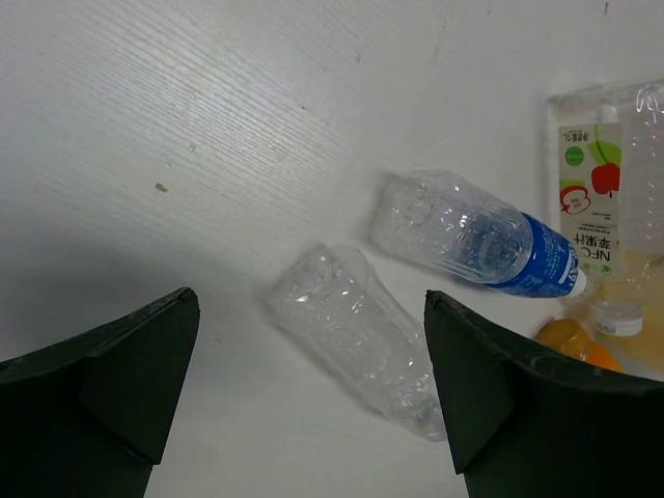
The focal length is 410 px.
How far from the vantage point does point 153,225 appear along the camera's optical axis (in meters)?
0.238

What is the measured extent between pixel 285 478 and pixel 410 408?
0.395ft

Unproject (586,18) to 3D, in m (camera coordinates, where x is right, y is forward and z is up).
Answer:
(0.229, 0.351, 0.205)

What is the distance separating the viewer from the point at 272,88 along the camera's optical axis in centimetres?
25.1

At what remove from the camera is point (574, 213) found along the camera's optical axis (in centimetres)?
35.9

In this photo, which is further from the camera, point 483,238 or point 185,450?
point 483,238

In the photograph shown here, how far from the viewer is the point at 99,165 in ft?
0.722

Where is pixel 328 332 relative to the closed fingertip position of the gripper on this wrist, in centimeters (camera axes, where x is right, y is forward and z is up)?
(0.8, 15.5, -4.3)

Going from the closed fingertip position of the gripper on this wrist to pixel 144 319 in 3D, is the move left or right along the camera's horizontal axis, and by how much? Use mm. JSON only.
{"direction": "left", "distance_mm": 43}

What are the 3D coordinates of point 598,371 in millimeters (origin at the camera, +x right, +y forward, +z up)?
(50, 74, -22)

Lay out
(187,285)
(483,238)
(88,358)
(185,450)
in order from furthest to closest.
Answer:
(483,238) > (185,450) > (187,285) > (88,358)

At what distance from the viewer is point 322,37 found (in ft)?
0.845

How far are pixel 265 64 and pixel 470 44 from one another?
0.164 metres

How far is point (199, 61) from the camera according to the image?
0.756ft

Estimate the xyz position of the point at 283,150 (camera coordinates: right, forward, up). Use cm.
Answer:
(-2.6, 26.2, 6.6)

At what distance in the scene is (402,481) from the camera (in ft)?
1.225

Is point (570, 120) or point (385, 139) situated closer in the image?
point (385, 139)

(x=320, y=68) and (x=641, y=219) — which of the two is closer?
(x=320, y=68)

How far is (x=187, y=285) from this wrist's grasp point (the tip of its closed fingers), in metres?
0.131

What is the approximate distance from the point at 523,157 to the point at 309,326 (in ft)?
0.776

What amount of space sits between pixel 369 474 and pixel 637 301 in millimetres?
310

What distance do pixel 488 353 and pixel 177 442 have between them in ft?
0.824

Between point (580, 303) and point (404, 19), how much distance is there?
0.347 metres

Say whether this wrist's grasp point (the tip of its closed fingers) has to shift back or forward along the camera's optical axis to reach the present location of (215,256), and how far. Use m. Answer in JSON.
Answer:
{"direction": "forward", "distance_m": 0.108}

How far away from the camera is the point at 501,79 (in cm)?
32.6

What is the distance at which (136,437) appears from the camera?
0.103m

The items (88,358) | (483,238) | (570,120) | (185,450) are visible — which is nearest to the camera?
(88,358)
